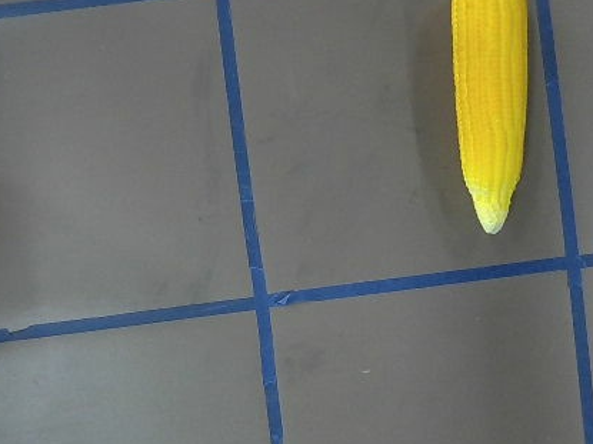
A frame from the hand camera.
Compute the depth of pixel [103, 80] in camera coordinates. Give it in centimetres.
approximately 48 centimetres
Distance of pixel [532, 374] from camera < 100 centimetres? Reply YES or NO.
YES
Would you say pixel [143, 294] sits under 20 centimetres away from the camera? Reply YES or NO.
NO
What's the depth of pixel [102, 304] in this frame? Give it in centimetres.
approximately 48 centimetres
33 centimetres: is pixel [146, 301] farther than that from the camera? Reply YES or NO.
YES
